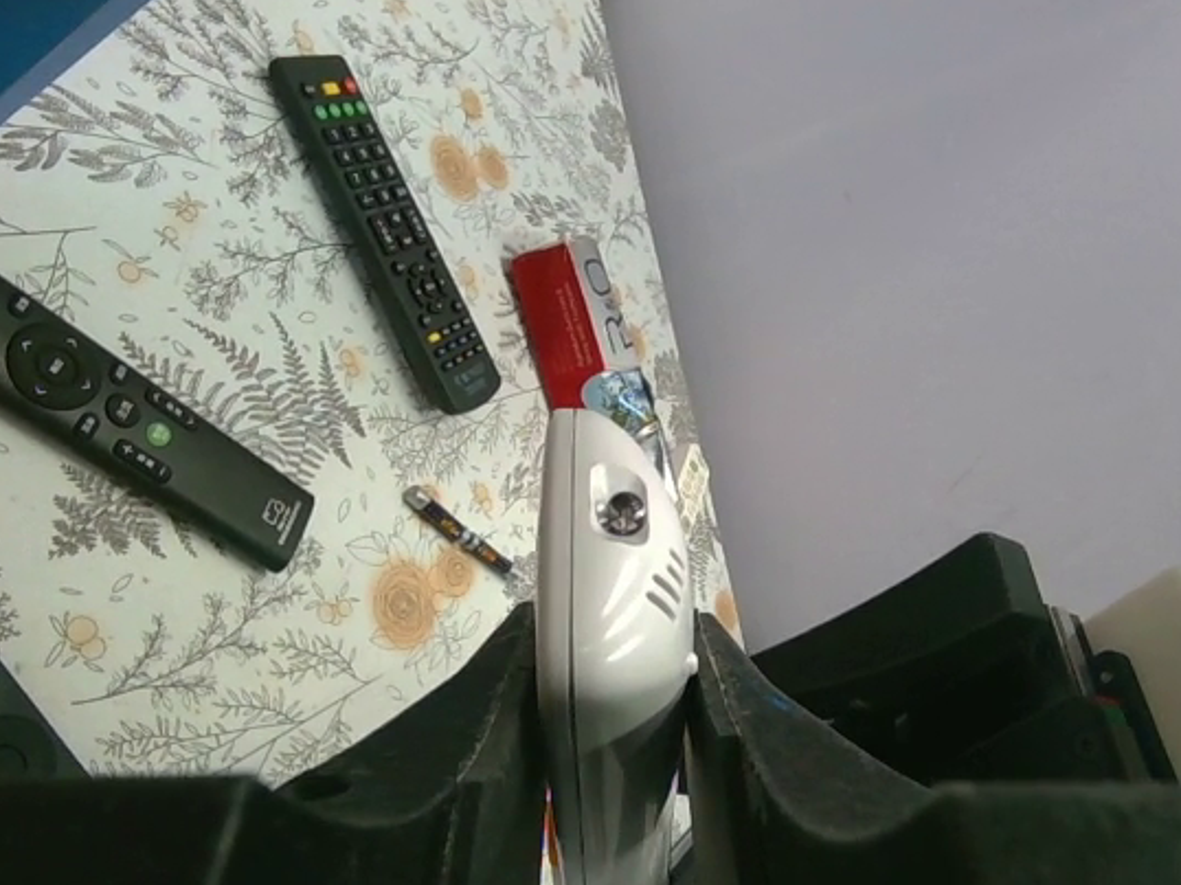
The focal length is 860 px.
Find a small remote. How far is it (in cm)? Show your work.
Location: (317, 88)
Opposite edges: (301, 58), (471, 408)
Size in pixels = sqrt((471 - 301)^2 + (408 - 58)^2) = 389 px
True size ≈ 18.2 cm
Depth = focal length * true size / size in pixels = 860 * 18.2 / 389 = 40.2 cm
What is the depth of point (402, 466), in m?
0.440
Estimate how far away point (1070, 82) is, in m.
0.601
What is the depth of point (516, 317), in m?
0.542
